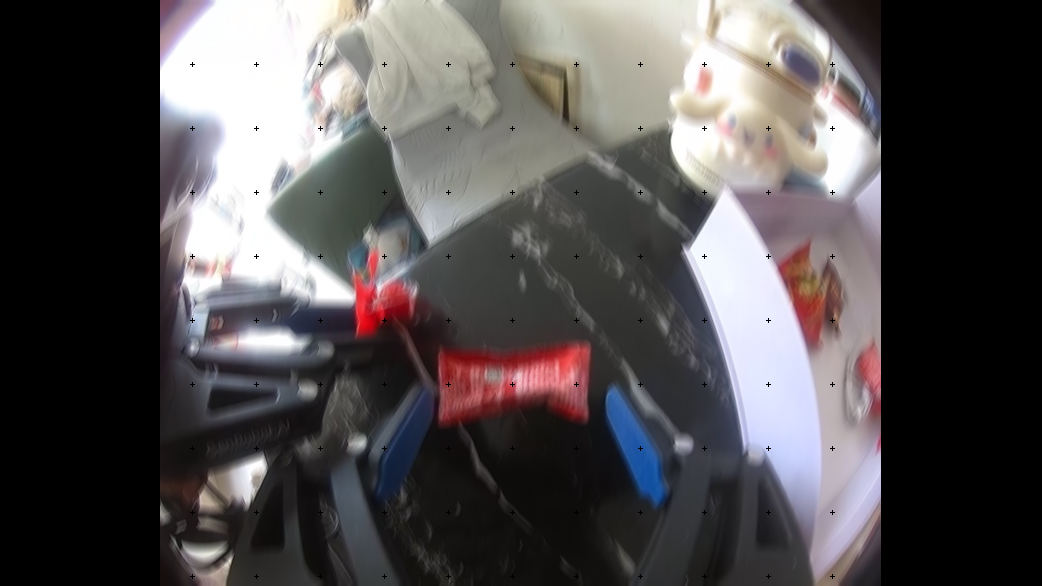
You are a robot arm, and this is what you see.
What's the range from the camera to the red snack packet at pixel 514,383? 12.2cm
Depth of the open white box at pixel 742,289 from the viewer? 9.8cm
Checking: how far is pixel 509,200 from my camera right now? 17.9cm
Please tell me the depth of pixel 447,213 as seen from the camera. 54.8cm
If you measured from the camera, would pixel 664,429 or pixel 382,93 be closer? pixel 664,429
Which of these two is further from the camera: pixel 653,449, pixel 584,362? pixel 584,362
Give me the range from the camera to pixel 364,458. 6.6cm
